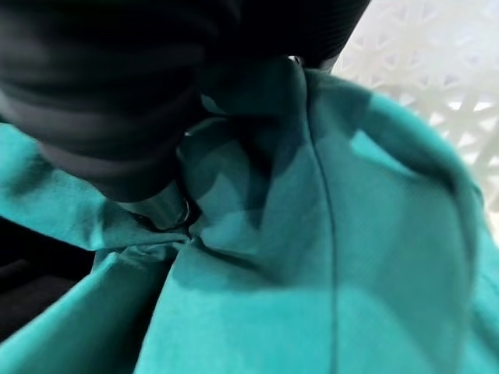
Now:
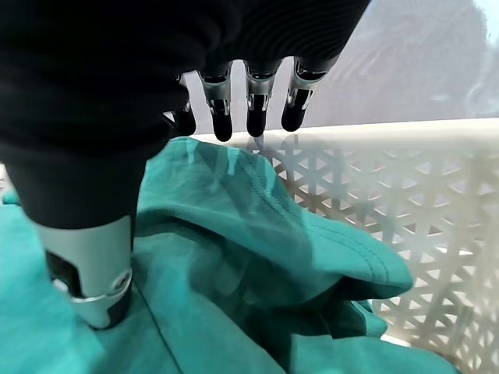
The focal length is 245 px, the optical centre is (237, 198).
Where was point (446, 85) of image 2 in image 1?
out of view
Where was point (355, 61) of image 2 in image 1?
out of view
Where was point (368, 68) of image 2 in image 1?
out of view
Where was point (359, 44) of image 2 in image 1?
out of view
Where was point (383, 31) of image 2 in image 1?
out of view
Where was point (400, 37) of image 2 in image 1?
out of view
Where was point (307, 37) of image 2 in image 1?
on the gripper
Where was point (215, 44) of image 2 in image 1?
on the gripper
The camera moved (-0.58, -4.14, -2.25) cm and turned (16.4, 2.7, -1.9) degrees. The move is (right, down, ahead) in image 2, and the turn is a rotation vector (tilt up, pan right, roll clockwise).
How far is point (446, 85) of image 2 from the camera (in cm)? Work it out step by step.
Same point in image 1: out of view, so can't triangulate
Depth ~ 26.0 cm
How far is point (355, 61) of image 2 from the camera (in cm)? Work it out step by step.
Same point in image 1: out of view, so can't triangulate
Depth ~ 29.2 cm
